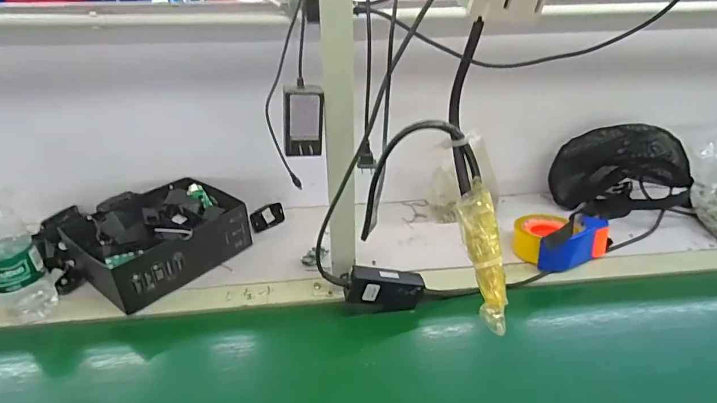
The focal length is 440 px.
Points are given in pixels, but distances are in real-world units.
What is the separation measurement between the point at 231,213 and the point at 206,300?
0.155 meters

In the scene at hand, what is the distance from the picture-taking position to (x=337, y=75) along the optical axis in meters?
0.532

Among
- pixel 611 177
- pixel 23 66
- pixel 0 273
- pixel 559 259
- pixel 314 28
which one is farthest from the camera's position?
pixel 611 177

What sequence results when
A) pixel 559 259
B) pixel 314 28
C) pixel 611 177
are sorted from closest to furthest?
pixel 314 28, pixel 559 259, pixel 611 177

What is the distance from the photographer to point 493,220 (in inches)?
8.55

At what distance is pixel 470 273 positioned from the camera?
0.761 m

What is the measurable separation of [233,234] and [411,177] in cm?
38.1

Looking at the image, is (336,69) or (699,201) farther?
(699,201)

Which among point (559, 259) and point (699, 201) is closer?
point (559, 259)

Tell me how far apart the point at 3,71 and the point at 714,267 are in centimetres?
137.4

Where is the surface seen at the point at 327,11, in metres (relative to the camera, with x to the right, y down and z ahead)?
(-0.035, -0.213, 0.493)

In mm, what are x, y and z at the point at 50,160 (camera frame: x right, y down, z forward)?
(-627, -83, 897)

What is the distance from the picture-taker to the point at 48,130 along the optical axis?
88.8cm

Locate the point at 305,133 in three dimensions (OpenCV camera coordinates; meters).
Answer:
(-0.066, -0.084, 0.549)

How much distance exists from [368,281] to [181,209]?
0.363 meters

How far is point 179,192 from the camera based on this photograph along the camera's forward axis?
2.761 ft

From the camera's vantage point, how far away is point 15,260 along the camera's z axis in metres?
0.615

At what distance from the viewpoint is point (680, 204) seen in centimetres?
92.3

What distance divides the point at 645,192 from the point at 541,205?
0.701 feet

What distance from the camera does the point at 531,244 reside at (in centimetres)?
75.7

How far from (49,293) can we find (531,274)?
2.512 feet

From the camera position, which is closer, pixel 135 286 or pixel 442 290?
pixel 135 286

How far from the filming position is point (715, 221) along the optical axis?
2.729 ft
